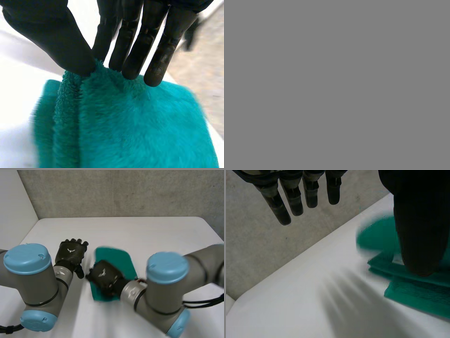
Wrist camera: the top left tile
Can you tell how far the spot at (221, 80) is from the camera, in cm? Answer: 60.6 centimeters
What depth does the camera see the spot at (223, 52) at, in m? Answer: 0.632 meters
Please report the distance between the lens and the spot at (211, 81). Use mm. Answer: 635 millimeters
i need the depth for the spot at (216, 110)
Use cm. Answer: 58.8 centimeters
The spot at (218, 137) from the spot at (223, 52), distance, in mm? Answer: 381 millimeters
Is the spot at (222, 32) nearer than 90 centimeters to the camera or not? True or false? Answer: True
